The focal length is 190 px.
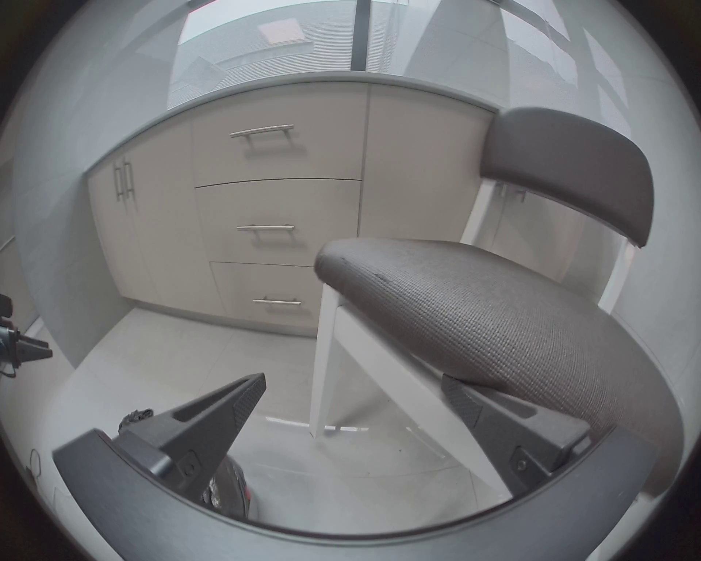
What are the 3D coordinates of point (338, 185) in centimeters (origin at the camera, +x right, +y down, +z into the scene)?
(-2.9, -21.6, 39.8)

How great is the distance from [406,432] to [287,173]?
2.384ft

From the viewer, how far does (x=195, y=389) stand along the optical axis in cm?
44.7

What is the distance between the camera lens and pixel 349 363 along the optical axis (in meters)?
0.630

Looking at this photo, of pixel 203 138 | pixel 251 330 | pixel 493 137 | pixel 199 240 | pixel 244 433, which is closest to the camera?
pixel 493 137

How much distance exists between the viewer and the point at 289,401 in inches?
19.16

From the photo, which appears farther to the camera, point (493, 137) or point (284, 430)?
point (284, 430)

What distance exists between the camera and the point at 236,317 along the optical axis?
23.96 inches

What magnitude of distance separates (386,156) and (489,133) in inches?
9.48

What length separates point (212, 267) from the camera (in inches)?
20.05

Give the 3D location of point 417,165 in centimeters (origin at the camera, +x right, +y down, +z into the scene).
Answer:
(14.9, -25.8, 36.7)

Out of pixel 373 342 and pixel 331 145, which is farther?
pixel 331 145

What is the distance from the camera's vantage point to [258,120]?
31.7 centimetres

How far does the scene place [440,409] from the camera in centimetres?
9.9

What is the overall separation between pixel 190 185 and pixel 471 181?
733 millimetres

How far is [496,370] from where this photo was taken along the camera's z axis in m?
0.068

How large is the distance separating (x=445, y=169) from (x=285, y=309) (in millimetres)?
587

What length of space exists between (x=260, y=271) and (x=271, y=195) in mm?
216

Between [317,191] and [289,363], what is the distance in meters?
0.547

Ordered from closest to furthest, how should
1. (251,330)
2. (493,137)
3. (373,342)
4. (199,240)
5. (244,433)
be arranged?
(373,342), (493,137), (244,433), (199,240), (251,330)

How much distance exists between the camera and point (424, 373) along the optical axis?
0.119 m

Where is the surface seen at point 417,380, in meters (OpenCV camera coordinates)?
(0.045, 0.066, 0.115)

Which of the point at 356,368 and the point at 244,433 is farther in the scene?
the point at 356,368
